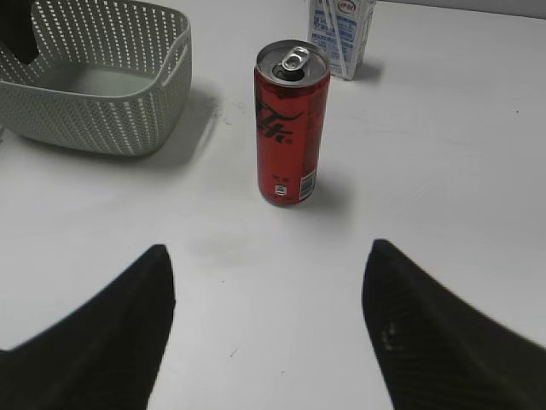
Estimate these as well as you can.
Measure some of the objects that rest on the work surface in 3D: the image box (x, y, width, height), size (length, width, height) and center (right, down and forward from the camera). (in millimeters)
red soda can: [254, 40, 76, 165]; [51, 46, 145]; [13, -56, 345] mm

